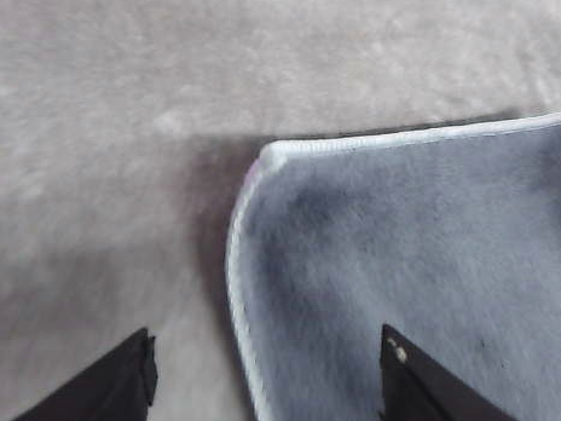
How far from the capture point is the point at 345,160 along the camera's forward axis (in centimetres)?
22.9

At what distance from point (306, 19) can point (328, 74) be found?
0.089ft

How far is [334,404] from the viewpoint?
0.21 m

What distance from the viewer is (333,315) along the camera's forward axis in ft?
0.70

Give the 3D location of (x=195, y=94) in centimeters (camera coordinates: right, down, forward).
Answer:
(-3.3, -4.4, 21.0)

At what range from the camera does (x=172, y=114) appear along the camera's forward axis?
203 millimetres

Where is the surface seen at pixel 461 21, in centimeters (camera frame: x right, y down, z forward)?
(10.3, -10.8, 31.7)

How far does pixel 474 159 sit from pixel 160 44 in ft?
0.54

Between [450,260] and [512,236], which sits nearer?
[450,260]

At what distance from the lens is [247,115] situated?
22.1 centimetres

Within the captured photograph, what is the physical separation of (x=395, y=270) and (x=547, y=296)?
10.2 centimetres

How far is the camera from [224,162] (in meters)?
0.21

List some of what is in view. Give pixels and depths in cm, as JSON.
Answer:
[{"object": "cloth", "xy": [432, 300], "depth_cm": 24.5}]

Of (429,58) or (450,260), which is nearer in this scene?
(450,260)

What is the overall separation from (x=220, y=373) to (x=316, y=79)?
0.13m

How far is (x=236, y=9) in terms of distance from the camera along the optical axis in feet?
0.76

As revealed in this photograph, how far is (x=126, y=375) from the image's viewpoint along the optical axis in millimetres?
99

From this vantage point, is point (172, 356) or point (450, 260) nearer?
point (172, 356)
